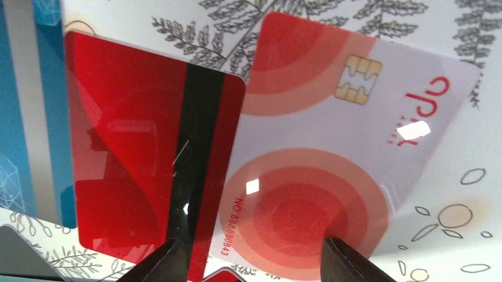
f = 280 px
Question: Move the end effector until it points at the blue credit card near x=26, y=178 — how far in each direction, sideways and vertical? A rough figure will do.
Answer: left 9 centimetres, up 2 centimetres

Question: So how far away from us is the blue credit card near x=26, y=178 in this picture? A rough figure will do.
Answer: 10 centimetres

